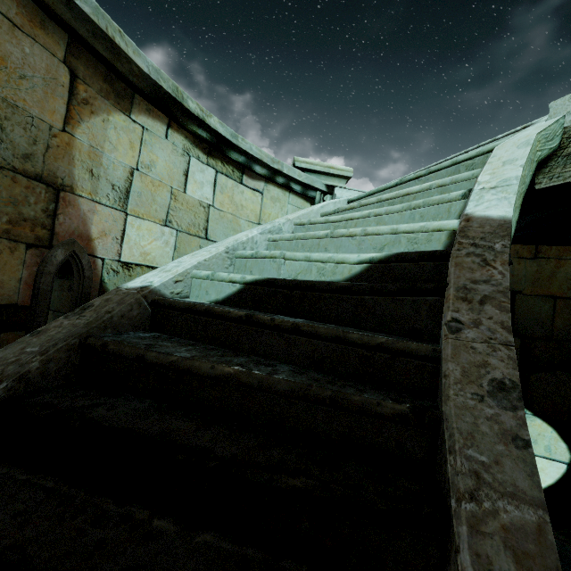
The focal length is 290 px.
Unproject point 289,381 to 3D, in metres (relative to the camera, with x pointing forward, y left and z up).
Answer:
(1.35, -0.02, -0.45)

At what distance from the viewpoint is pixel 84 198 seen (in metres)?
2.13

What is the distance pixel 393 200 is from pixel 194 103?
221cm

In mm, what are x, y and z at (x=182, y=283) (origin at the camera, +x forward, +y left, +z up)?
(2471, 892, 19)

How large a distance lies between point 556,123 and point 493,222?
1.18 m

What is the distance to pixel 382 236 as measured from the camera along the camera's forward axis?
2328 millimetres

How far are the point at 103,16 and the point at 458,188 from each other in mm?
2956

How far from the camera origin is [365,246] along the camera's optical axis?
7.96ft

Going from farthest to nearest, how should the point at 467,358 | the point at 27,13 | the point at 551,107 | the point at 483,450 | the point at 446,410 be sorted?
the point at 551,107 > the point at 27,13 > the point at 467,358 > the point at 446,410 > the point at 483,450

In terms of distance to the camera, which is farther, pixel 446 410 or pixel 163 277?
pixel 163 277

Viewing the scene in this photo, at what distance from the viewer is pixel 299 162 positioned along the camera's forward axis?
417 centimetres

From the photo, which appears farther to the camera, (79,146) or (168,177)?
(168,177)

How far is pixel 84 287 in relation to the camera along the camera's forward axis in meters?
2.15

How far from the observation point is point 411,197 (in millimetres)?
2779

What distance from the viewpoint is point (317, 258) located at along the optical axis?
7.64 ft

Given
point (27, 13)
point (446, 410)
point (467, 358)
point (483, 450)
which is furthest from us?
point (27, 13)

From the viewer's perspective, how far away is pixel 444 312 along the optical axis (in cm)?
142

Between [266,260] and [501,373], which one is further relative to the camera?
[266,260]

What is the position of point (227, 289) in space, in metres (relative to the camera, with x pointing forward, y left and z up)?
(2.33, 0.48, -0.03)

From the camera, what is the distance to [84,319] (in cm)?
182

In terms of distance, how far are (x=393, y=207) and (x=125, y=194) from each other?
234cm

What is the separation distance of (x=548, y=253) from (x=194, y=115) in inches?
221

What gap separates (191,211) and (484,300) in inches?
107
